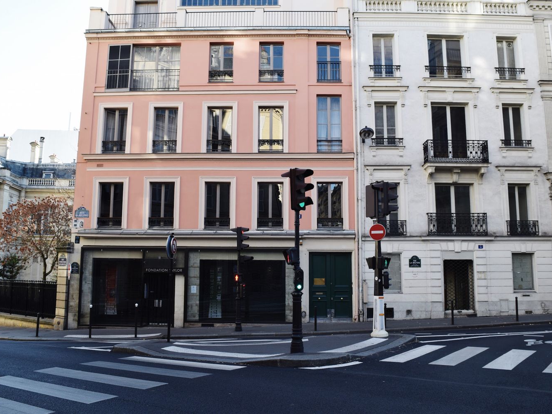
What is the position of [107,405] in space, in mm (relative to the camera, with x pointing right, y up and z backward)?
(-2221, -2631, -6127)

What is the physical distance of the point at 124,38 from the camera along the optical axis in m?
22.1

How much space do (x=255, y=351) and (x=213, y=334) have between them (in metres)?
5.65

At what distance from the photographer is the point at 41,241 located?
29765 millimetres

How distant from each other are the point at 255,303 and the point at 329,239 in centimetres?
418

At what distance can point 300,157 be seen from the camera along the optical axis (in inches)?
804

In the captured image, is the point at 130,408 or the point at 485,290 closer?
the point at 130,408

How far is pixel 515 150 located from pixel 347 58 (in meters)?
8.67

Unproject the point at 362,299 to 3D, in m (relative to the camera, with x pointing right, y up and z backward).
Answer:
(3.68, -3.92, -19.38)

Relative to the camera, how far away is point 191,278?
20020 mm

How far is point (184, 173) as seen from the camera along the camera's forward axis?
2080 cm

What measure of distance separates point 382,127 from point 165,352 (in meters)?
14.4

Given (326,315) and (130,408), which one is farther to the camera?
(326,315)

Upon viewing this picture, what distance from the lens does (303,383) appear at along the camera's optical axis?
288 inches

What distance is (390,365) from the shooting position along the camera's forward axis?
8.88m

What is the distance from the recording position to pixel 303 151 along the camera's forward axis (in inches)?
809

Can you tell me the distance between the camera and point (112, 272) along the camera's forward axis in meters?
20.6

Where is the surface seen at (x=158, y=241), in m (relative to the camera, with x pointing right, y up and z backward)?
(-5.15, -1.52, -20.26)

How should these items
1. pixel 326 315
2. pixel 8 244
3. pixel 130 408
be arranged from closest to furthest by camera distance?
pixel 130 408, pixel 326 315, pixel 8 244

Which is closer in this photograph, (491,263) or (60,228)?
(491,263)

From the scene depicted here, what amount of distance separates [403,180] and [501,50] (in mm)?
8120

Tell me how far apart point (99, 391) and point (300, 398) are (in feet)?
10.0

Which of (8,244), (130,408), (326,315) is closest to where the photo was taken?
(130,408)
